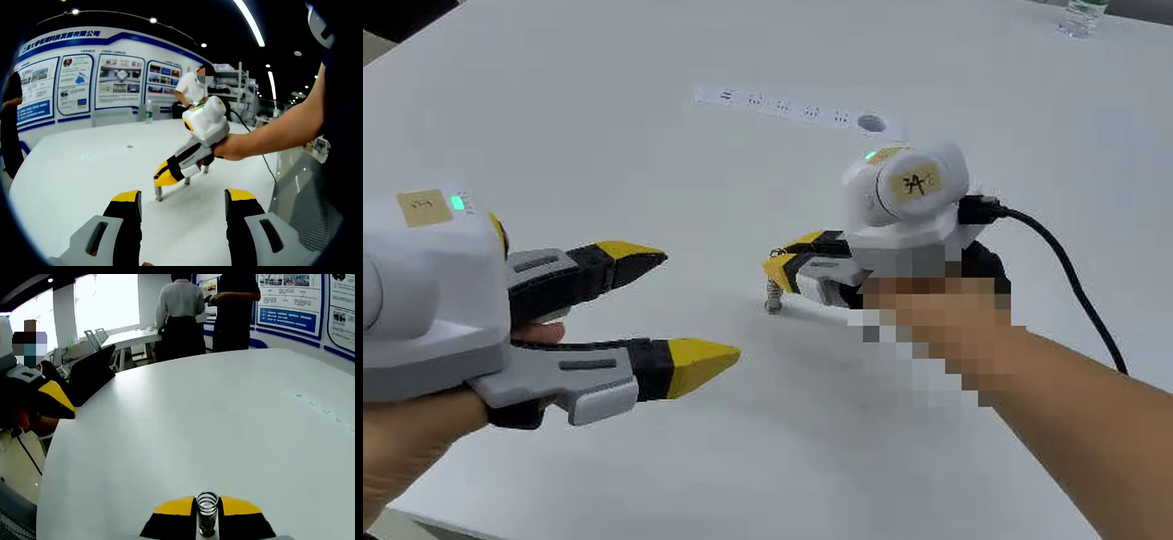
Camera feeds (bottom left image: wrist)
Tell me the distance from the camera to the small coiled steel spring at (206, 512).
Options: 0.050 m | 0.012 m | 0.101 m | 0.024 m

0.101 m

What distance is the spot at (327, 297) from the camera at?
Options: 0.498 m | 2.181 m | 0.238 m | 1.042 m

1.042 m

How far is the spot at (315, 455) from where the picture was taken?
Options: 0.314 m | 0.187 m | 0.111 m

0.187 m

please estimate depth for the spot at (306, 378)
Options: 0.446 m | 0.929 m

0.446 m

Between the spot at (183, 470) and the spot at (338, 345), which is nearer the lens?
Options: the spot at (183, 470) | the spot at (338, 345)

the spot at (183, 470)

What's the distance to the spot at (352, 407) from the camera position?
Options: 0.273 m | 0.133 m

0.273 m

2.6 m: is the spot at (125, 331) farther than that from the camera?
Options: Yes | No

Yes

